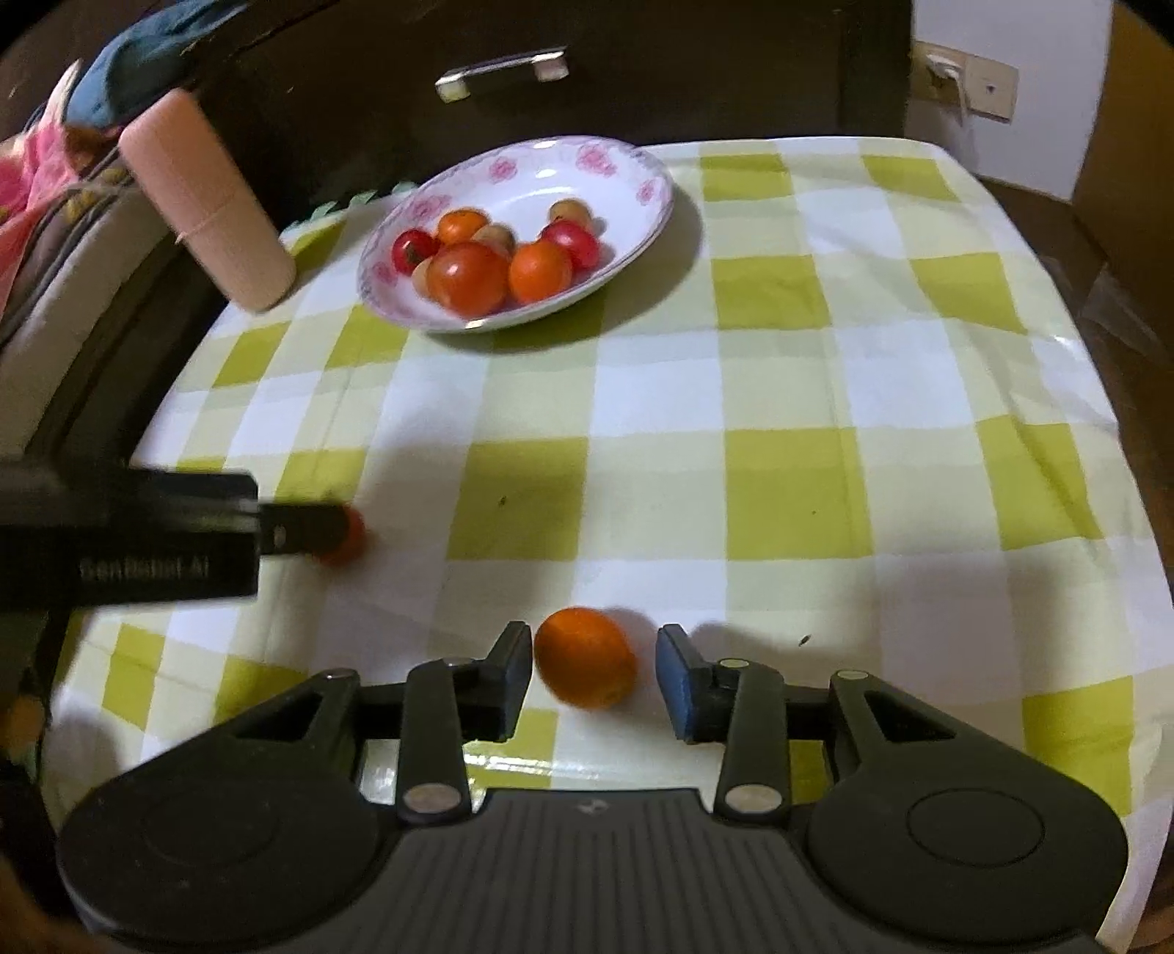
Q: What's the spatial distance between the metal handle located at (548, 64) and the small orange located at (585, 660)?
A: ~35.6 centimeters
Q: Is the small orange located at (585, 660)'s width bigger than 5 centimeters?
A: no
Q: Which object lies further away from the lens, the cloth located at (825, 435) or the small red tomato located at (413, 246)?
A: The farther one is the small red tomato.
Q: Work out how far the metal handle located at (548, 64) is from the camera's viewpoint.
A: Its depth is about 26.9 centimeters.
Q: What distance is the small orange located at (585, 660) from the camera at?
A: About 13.7 centimeters.
